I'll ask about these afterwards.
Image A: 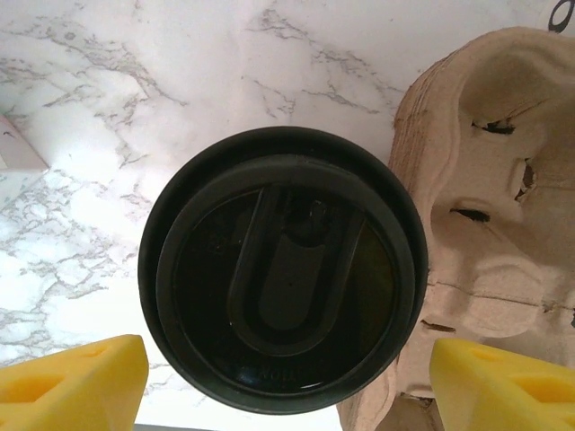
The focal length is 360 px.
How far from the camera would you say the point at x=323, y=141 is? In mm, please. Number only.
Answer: 103
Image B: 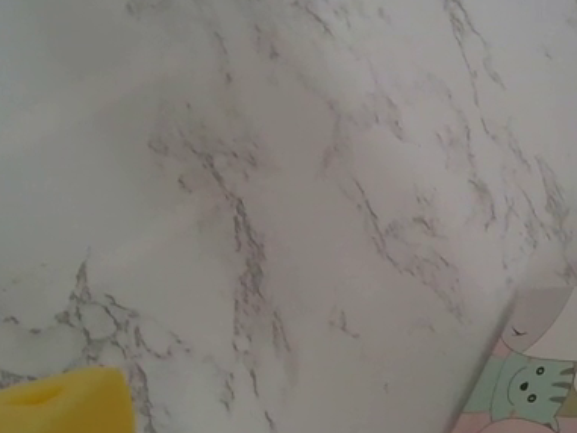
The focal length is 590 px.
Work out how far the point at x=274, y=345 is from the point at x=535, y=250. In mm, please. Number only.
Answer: 156
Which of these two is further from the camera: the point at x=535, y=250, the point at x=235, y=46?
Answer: point at x=535, y=250
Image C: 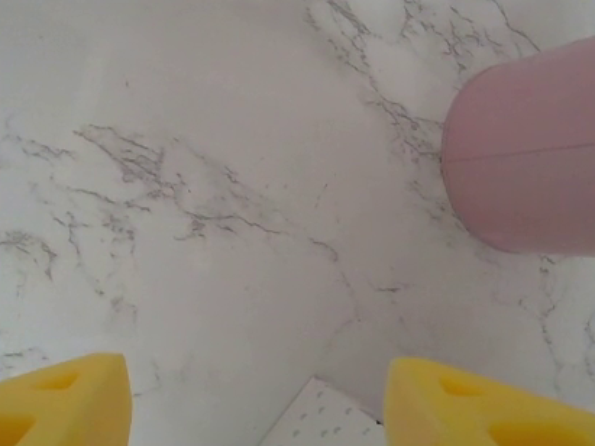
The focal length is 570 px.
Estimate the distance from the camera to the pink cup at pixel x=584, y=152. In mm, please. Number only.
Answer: 229
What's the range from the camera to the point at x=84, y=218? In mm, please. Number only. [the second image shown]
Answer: 191
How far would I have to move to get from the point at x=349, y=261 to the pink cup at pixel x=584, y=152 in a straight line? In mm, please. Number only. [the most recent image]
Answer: 111
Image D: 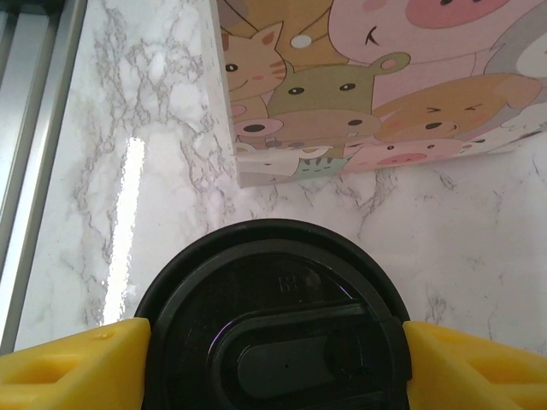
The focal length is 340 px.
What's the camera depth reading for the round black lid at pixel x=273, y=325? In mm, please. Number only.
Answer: 97
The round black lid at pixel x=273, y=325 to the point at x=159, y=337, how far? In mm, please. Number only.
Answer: 32
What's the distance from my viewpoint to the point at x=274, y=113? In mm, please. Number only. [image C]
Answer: 262
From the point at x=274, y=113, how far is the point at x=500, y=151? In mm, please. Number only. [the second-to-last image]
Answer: 107
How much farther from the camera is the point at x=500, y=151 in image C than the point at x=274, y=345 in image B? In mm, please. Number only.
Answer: 54
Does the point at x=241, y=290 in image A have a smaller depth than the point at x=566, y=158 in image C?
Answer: yes
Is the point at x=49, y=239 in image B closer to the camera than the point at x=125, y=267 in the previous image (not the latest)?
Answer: yes
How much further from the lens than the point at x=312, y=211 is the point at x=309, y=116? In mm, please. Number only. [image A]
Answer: 114
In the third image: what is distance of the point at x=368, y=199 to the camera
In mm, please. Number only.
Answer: 284
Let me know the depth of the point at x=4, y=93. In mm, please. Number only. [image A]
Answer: 198
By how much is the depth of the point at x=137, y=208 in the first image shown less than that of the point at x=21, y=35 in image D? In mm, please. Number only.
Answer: 35
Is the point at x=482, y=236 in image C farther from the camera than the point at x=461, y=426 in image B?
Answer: yes
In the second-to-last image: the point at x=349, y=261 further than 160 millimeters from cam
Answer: yes
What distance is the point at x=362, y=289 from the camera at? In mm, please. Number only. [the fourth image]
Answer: 101
